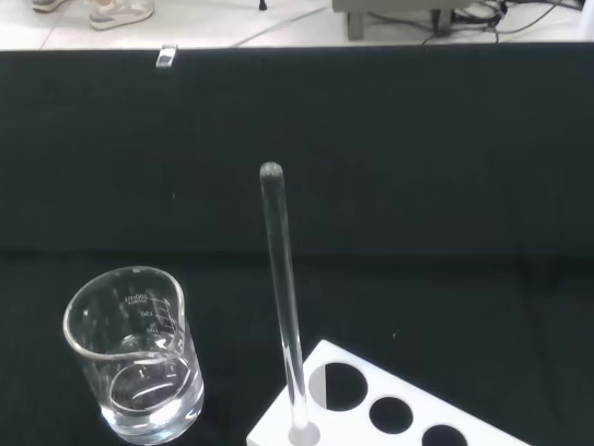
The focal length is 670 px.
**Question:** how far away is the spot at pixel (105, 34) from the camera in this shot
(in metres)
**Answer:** 2.38 metres

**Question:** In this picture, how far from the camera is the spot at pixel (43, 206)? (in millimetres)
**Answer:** 598 millimetres

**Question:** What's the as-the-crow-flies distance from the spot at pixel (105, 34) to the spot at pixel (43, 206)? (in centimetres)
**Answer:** 195 centimetres

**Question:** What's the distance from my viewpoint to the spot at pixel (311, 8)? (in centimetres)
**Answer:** 246 centimetres

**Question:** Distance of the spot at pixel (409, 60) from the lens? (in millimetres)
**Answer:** 748 millimetres

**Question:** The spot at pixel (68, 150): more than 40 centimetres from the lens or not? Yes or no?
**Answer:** yes

